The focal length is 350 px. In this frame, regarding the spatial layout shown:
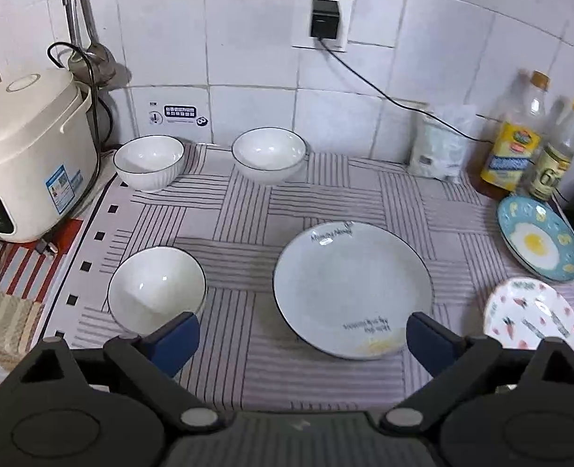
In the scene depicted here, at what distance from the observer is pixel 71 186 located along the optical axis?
47.1 cm

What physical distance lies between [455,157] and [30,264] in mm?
720

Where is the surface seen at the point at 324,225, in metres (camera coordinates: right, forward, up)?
(0.050, 0.474, 0.011)

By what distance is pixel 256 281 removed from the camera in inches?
17.52

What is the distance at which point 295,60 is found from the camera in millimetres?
507

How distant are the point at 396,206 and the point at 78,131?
52.4cm

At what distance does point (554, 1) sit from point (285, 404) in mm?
711

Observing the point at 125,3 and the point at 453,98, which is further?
the point at 453,98

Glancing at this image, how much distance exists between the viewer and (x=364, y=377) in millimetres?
366

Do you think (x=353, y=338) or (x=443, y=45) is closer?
(x=353, y=338)

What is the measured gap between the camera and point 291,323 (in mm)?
378

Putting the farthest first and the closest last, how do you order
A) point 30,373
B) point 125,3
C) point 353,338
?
point 125,3 > point 353,338 > point 30,373

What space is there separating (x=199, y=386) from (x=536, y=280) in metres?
0.481

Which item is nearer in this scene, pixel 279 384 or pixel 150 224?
pixel 279 384

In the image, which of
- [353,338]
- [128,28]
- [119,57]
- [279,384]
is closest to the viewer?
[279,384]

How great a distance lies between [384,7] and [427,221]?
13.49 inches

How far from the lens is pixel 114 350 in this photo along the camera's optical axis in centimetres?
8.3

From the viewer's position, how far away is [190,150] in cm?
61.4

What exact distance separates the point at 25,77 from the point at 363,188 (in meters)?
0.608

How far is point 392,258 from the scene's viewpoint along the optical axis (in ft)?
1.508

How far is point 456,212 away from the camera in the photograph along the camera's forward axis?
551 mm

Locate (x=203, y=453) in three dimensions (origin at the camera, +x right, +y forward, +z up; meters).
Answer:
(-0.015, 0.050, -0.037)

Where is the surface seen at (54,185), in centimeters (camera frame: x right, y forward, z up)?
(-34.0, 42.8, 7.0)
